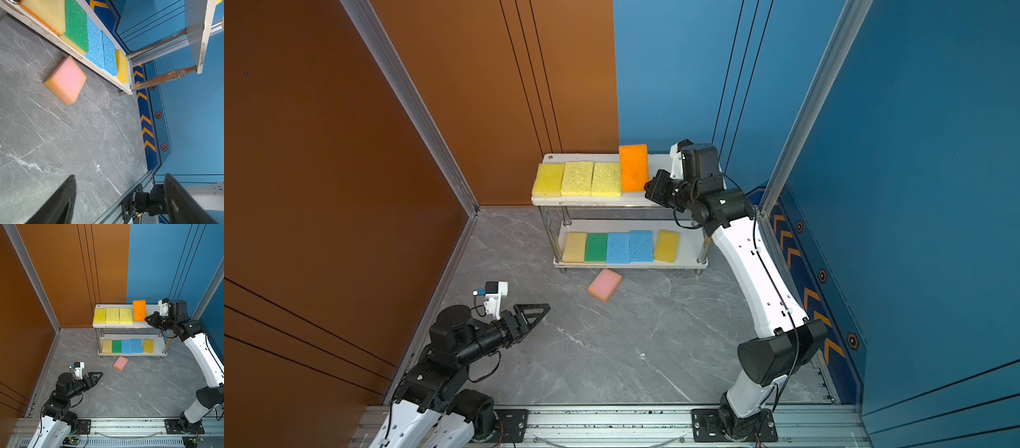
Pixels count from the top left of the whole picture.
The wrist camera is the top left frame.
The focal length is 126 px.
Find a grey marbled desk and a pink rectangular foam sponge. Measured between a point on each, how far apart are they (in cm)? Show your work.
Grey marbled desk: at (23, 145), depth ≈ 22.3 cm
Pink rectangular foam sponge: at (66, 79), depth ≈ 30.0 cm
Offset across the image ≈ 13.4 cm
Depth offset = 30.0 − 22.3 = 7.7 cm
Distance = √(offset across the image² + depth offset²) = √(13.4² + 7.7²) = 15.5 cm
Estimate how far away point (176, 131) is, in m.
0.782
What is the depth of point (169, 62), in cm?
86.2
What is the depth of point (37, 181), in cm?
23.2
